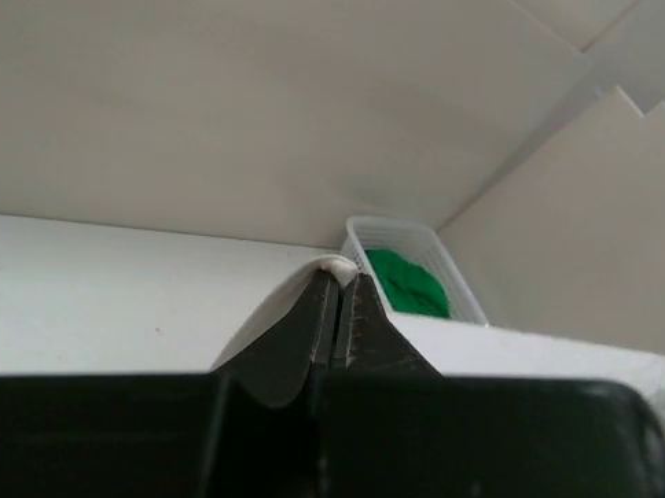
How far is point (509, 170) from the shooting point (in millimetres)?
1057

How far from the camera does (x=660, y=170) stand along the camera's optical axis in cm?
84.4

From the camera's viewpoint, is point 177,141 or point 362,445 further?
point 177,141

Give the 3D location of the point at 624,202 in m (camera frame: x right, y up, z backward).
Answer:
(0.498, 0.079, -0.885)

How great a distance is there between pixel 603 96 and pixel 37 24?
2.884 feet

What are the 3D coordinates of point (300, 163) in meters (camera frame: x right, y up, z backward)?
(-0.049, 0.131, -0.829)

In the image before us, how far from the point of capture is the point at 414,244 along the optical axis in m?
1.11

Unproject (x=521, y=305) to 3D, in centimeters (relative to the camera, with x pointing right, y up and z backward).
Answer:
(36.3, -10.8, -102.2)

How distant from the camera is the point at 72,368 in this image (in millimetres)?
634

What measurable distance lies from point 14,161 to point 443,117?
602mm

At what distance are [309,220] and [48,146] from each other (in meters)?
0.43

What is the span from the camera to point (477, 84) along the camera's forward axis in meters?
0.82

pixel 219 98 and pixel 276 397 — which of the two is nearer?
pixel 276 397

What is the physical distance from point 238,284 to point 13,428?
835mm

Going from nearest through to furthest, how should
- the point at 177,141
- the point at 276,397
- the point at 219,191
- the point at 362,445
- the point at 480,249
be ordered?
the point at 362,445 < the point at 276,397 < the point at 177,141 < the point at 219,191 < the point at 480,249

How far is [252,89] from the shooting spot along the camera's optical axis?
68.4 centimetres

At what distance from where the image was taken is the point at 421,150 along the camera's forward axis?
905 mm

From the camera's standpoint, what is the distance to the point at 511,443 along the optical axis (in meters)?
0.03

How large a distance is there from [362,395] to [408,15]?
0.71m

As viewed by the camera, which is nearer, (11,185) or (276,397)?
(276,397)

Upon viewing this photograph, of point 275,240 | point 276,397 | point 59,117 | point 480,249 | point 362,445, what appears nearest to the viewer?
point 362,445

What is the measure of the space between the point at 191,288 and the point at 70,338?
0.18 metres

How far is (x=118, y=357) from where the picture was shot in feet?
2.21
